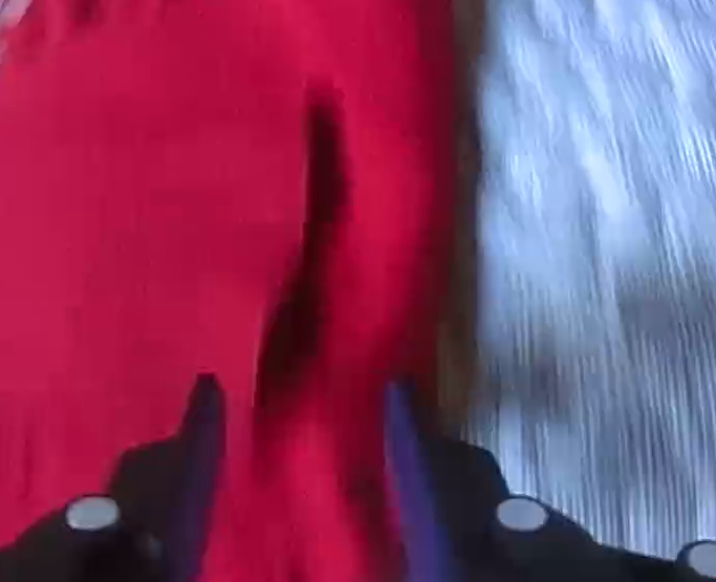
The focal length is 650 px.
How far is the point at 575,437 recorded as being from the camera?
13.6 cm

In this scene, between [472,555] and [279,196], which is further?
[279,196]

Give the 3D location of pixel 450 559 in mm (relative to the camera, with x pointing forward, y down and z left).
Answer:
(70, 31, -11)

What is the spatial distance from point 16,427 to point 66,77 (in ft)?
0.36

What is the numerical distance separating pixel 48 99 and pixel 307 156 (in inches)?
3.74

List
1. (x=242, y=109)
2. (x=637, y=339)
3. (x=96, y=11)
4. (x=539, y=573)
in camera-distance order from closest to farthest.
1. (x=539, y=573)
2. (x=637, y=339)
3. (x=242, y=109)
4. (x=96, y=11)

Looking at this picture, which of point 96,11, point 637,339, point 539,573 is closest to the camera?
point 539,573

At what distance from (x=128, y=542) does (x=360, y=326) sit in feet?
0.27

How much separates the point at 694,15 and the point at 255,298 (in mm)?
137

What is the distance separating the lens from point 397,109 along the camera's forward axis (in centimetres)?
14.8

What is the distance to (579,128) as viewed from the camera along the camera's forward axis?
0.15 metres

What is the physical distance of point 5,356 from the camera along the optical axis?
0.554 ft

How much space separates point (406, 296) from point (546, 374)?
0.04 meters

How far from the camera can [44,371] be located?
16.5cm

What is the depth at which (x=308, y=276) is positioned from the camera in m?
0.15

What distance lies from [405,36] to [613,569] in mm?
127

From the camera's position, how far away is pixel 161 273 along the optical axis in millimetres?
159

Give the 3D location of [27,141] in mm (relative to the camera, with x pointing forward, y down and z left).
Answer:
(180, -46, 104)

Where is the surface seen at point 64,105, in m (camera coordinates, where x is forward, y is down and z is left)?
(0.179, -0.057, 0.091)

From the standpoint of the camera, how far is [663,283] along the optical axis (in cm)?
13.6

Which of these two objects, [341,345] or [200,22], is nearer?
[341,345]

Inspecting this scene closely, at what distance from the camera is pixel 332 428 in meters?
0.14

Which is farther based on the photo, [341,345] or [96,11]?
[96,11]
